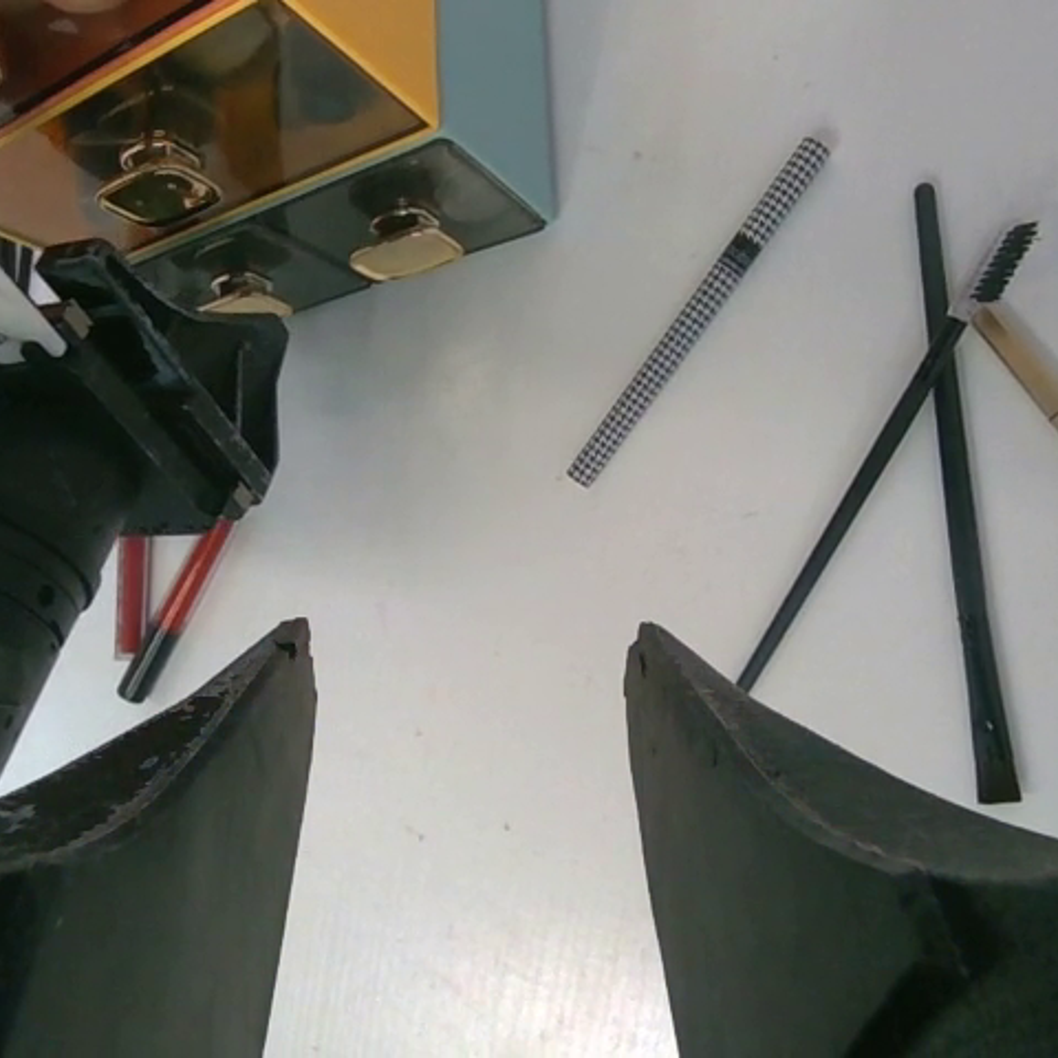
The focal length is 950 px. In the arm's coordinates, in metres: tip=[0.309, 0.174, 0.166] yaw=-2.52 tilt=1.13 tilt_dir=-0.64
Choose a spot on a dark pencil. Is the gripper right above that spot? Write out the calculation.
Dark pencil: pixel (995, 759)
Spot straight below the gripper: (767, 651)
Offset right in the picture ≈ 0.058 m
Offset up in the picture ≈ -0.028 m
Picture right, in the arm's axes = (cos(yaw), sin(yaw)) = (cos(-2.52), sin(-2.52)) = (-0.813, -0.582)
Picture up, in the arm's axes = (-sin(yaw), cos(yaw)) = (0.582, -0.813)
Move = offset right × picture right + offset up × picture up = 0.058 × (-0.813, -0.582) + (-0.028) × (0.582, -0.813) = (-0.063, -0.011) m
Target = tip + move = (0.309, 0.174) + (-0.063, -0.011) = (0.246, 0.163) m
Distance to move = √((-0.063)² + (-0.011)²) = 0.064 m
Lined up (within 0.02 m)? 0.064 ≥ 0.02, so no
